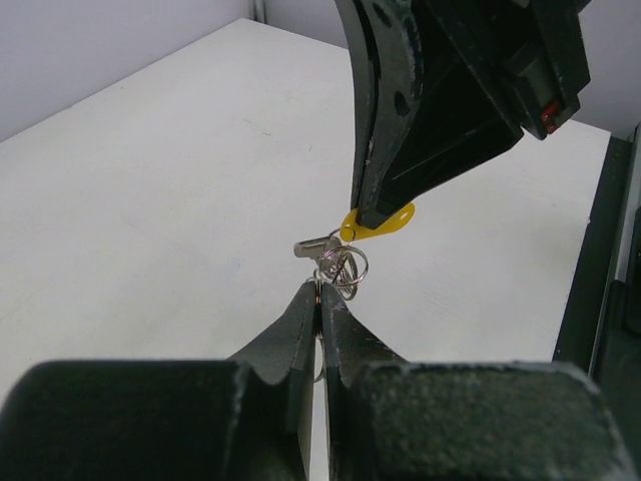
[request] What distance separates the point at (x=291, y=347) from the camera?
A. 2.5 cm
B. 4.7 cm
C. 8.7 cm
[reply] C
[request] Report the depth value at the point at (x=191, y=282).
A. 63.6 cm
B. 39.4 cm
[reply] B
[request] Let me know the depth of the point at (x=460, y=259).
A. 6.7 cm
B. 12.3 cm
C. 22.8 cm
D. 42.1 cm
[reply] D
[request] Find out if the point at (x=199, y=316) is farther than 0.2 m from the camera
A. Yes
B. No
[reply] A
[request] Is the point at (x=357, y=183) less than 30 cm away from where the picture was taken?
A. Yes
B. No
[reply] A
